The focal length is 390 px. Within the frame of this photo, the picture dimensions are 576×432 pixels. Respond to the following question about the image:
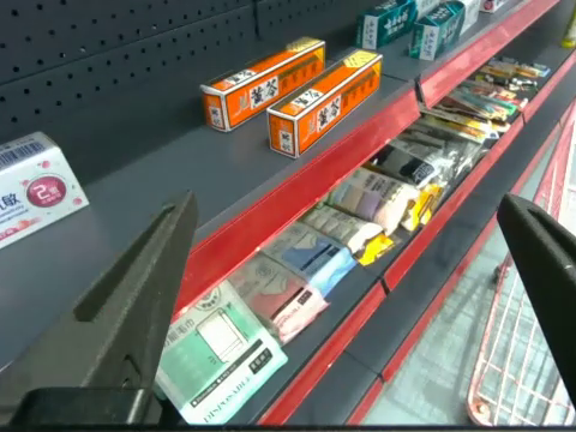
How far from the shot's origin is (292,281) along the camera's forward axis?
2.488 feet

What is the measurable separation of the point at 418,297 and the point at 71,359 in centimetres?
123.5

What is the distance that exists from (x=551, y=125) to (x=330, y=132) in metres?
1.91

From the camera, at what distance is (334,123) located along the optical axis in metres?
0.43

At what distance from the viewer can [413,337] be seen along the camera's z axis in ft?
3.74

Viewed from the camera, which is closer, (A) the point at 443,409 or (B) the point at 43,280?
(B) the point at 43,280

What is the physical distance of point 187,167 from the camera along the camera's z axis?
407mm

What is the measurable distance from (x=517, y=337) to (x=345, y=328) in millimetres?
801

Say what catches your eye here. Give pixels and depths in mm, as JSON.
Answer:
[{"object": "matching white box", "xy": [4, 197], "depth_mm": 330}]

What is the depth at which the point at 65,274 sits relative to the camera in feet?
1.04

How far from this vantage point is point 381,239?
849 mm

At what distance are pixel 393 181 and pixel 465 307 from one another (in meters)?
0.67

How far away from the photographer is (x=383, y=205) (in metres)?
0.86

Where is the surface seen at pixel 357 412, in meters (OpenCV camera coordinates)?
(0.178, 0.504, 0.996)

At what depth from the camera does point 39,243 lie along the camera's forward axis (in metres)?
0.35

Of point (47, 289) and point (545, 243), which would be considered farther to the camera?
point (47, 289)

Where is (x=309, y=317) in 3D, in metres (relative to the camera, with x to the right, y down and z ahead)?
(0.040, 0.187, 0.726)

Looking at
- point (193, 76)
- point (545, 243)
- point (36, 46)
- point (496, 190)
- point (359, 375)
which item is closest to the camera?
point (545, 243)
